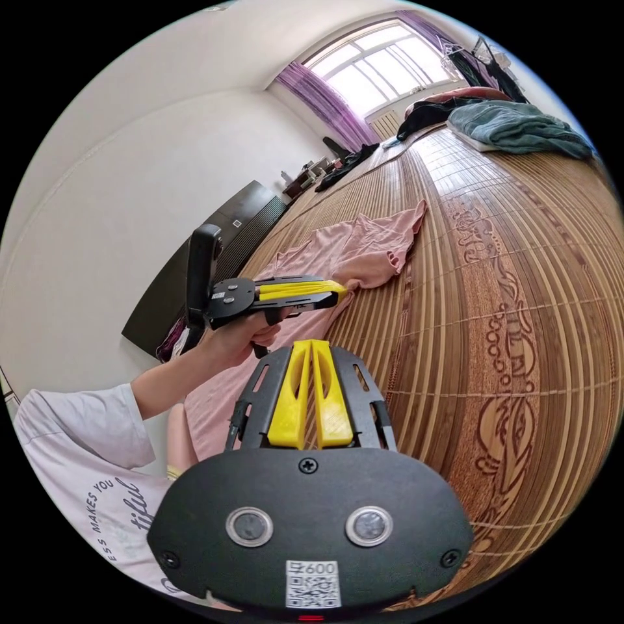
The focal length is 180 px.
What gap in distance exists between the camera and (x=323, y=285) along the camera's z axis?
20.5 centimetres

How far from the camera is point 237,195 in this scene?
1834 mm

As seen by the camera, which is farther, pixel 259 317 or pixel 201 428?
pixel 201 428

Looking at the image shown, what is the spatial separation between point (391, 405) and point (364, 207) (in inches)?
19.85

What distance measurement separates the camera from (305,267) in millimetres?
465

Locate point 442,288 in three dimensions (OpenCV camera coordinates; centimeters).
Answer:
(13.3, -3.2, 15.7)

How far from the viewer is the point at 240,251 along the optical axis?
177.0cm

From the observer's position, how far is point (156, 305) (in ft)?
4.121

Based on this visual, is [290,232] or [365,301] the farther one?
[290,232]

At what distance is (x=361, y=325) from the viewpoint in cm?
23.2

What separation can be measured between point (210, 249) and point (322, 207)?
77.9 centimetres

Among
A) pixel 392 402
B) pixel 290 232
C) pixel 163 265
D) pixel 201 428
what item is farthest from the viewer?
pixel 163 265

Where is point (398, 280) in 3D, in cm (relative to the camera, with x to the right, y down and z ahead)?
(11.5, -5.3, 22.5)

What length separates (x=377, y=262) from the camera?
241 mm

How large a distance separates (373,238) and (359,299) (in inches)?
5.67

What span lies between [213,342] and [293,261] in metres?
0.425

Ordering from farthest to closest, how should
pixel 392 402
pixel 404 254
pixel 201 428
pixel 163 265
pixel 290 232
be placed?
pixel 163 265 → pixel 290 232 → pixel 201 428 → pixel 404 254 → pixel 392 402

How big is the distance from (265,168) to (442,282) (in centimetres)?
309.6

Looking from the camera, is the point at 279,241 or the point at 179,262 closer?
the point at 279,241

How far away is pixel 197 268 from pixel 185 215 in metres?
2.123

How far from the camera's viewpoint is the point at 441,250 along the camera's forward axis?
0.179 m

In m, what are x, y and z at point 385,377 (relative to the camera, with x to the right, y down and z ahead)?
(0.073, 0.057, 0.166)

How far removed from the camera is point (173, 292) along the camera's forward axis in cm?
135.5
